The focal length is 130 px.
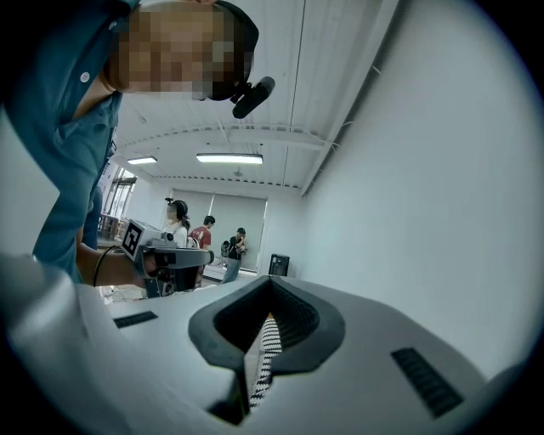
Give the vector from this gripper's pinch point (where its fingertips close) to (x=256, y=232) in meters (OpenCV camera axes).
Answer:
(-0.451, 0.474, 3.315)

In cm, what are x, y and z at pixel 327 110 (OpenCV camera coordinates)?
(63.8, -119.8, 119.6)

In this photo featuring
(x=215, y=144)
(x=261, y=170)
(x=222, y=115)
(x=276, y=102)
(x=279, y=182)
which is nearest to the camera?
(x=276, y=102)

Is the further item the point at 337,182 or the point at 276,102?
the point at 337,182

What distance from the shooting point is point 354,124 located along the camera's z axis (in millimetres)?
1094

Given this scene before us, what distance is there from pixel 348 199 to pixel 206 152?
104.42 inches

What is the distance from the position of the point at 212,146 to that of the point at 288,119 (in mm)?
1493

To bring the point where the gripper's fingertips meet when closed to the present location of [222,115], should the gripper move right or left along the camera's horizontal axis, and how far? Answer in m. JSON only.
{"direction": "left", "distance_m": 0.693}

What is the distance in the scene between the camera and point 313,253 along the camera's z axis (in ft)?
7.195

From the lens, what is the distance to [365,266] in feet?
2.573

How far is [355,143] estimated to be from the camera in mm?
1090

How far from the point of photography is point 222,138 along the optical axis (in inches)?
66.74

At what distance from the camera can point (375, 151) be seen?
2.582 feet

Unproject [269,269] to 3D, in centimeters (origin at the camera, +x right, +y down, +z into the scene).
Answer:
(-6.8, 117.8, 251.7)

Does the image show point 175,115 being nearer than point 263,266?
Yes

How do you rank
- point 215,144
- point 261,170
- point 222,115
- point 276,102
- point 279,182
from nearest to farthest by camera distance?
point 276,102 < point 222,115 < point 215,144 < point 261,170 < point 279,182

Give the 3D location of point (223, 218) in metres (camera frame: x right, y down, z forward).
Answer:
(-1.411, 0.166, 3.527)

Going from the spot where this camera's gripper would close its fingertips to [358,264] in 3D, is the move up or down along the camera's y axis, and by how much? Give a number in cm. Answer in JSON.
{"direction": "down", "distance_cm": 36.6}

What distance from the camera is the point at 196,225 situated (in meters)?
3.463

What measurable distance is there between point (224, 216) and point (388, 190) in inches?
141.50

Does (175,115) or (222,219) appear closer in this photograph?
(175,115)

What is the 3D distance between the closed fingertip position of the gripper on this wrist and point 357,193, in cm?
126.4

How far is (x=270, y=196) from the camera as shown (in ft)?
11.529

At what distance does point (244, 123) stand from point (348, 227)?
1.872 meters

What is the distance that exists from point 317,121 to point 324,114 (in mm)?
132

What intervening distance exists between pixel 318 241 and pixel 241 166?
2239 millimetres

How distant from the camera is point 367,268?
75.9 cm
